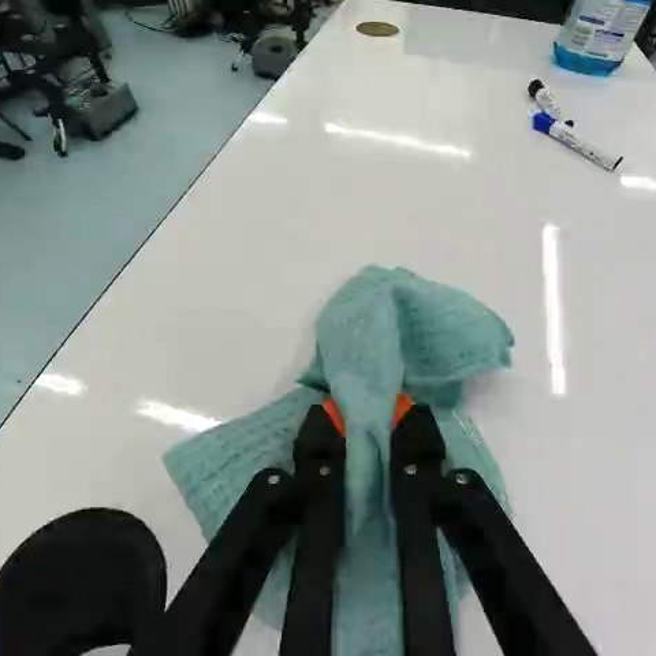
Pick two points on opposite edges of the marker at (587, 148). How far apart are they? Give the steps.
Real size ~ 12.0 cm
Endpoints: (533, 117), (617, 166)
Apparent size = sqrt((617 - 533)**2 + (166 - 117)**2) = 97 px
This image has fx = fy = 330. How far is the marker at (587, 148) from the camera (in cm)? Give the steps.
Distance from the camera = focal length * real size / apparent size = 330 * 12.0 / 97 = 40.8 cm
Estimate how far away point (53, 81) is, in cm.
166.6
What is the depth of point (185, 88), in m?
2.03
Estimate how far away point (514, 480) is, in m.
0.19
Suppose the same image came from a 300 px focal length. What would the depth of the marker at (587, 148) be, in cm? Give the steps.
Distance from the camera = focal length * real size / apparent size = 300 * 12.0 / 97 = 37.1 cm
